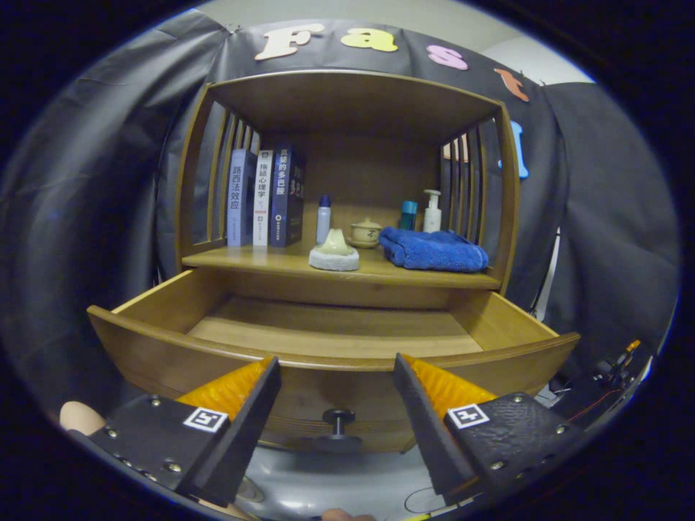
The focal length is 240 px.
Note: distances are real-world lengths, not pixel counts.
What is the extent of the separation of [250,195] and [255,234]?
0.108 metres

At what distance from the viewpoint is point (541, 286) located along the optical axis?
828 millimetres

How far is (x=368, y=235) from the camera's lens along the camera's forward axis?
553 mm

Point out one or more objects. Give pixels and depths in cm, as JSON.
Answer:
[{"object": "folded blue towel", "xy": [434, 250], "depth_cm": 36.7}, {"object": "cabinet", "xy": [348, 181], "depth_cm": 63.8}, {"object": "wooden drawer", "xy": [334, 340], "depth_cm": 34.6}, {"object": "countertop", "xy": [275, 262], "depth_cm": 35.9}]

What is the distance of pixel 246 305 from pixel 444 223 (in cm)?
52.6

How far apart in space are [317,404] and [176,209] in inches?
14.62

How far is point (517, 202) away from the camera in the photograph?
0.298 metres

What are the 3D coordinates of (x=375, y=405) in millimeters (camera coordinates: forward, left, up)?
(140, -21, -120)

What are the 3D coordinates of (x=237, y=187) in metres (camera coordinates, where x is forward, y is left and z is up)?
(0.455, 0.236, 0.184)

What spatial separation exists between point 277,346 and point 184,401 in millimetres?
253

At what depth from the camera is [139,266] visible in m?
0.510

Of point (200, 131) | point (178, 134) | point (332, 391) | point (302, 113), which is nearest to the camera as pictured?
point (332, 391)

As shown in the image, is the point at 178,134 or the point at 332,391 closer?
the point at 332,391

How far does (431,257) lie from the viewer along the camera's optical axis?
0.364 metres

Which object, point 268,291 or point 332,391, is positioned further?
point 268,291

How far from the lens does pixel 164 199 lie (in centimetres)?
55.1

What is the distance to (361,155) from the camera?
62.1cm

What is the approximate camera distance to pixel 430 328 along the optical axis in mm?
399
